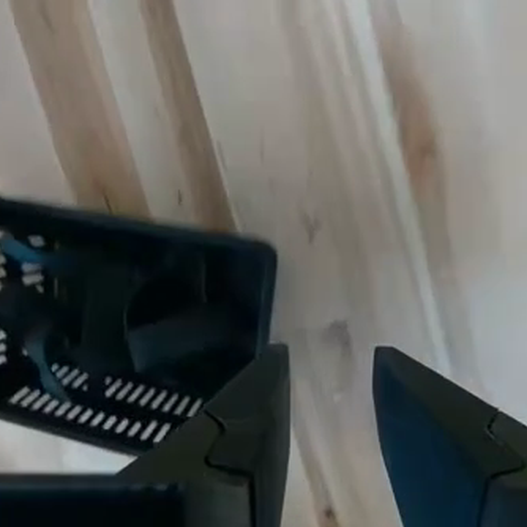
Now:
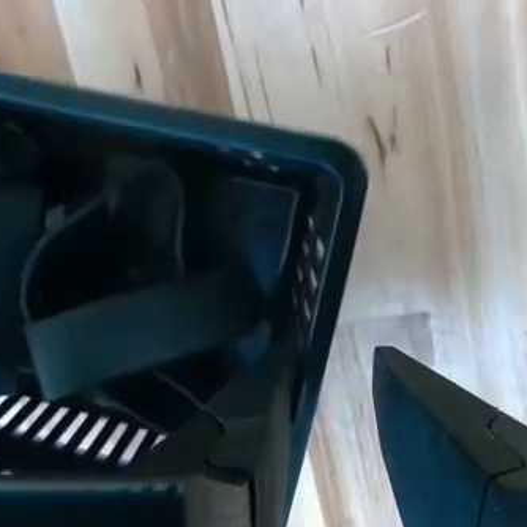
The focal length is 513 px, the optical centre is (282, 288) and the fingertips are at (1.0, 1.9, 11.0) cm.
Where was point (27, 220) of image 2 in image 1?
[127, 280]
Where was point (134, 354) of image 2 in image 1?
[182, 346]
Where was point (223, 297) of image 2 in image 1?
[228, 315]
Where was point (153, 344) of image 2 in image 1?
[192, 341]
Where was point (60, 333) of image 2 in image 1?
[145, 336]
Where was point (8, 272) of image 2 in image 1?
[117, 306]
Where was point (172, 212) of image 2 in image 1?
[199, 272]
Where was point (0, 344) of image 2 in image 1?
[113, 343]
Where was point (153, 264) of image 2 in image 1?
[190, 298]
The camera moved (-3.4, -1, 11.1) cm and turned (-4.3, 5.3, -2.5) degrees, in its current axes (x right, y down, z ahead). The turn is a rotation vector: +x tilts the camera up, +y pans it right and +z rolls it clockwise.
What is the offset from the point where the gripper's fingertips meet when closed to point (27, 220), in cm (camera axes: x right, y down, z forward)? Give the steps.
Same point in image 1: (127, 280)
Lens distortion: small
Corrected for the turn = (127, 280) rotated by (4.3, -5.3, 2.5) degrees = (74, 232)
Parallax in x = 74 - 27 = 47 px
Pixels from centre = 74 - 282 = -208 px
Depth = (focal length * move right - pixels from centre * move ahead) / parallax = (513 * (-3.4) - (-208) * 11.1) / 47 = (-1744.2 - (-2308.8)) / 47 = 564.6 / 47 = 12.0 cm
Right of the camera = (x - centre x) * depth / focal length = (27 - 282) * 12.0 / 513 = -6.0 cm
Down from the camera = (y - centre y) * depth / focal length = (220 - 288) * 12.0 / 513 = -1.6 cm
From the fingertips = (right, down, depth) - fingertips = (-6.0, -1.6, 12.0) - (1.0, 1.9, 11.0) = (-7.0, -3.5, 1.0) cm
If I closed now, would that point be between the fingertips? no
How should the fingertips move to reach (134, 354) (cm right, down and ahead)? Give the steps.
Same point in image 1: (182, 346)
Lens distortion: small
Corrected for the turn = (182, 346) rotated by (4.3, -5.3, 2.5) degrees = (131, 303)
Parallax in y = 303 - 354 = -51 px
Pixels from centre = 303 - 288 = 15 px
Depth = (focal length * move down - pixels from centre * move ahead) / parallax = (513 * (-1) - 15 * 11.1) / (-51) = (-513 - 166.5) / (-51) = -679.5 / (-51) = 13.3 cm
Right of the camera = (x - centre x) * depth / focal length = (134 - 282) * 13.3 / 513 = -3.8 cm
Down from the camera = (y - centre y) * depth / focal length = (354 - 288) * 13.3 / 513 = 1.7 cm
From the fingertips = (right, down, depth) - fingertips = (-3.8, 1.7, 13.3) - (1.0, 1.9, 11.0) = (-4.8, -0.2, 2.3) cm
If I closed now, would that point be between the fingertips? no
